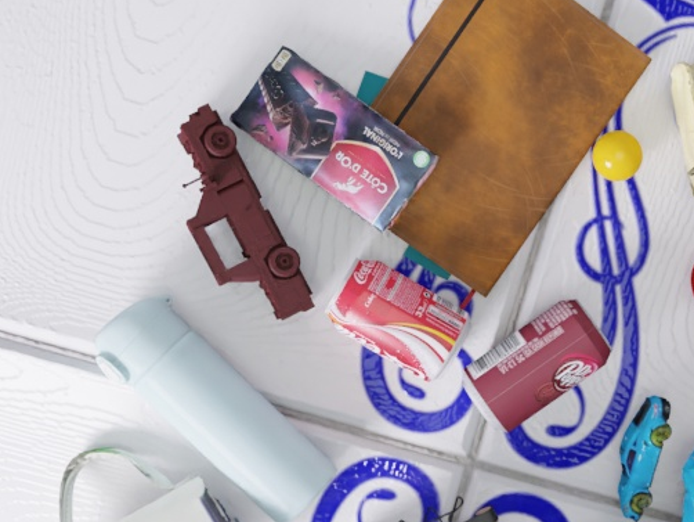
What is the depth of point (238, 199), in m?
0.946
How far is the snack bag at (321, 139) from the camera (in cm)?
98.7
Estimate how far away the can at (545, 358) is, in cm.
101.9
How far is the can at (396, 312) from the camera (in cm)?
100.3
